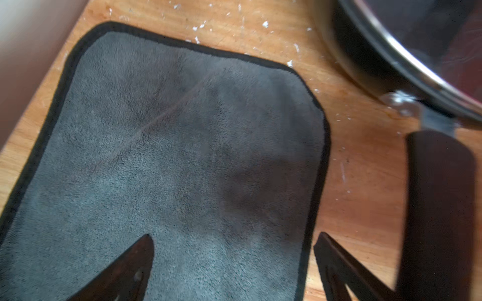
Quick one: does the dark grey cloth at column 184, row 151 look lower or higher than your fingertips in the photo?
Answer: higher
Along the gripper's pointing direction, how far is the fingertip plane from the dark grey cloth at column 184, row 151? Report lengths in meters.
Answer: 0.090 meters
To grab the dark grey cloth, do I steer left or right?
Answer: left
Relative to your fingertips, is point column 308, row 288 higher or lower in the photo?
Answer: lower
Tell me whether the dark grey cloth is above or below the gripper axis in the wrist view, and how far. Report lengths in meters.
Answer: 0.007 meters up
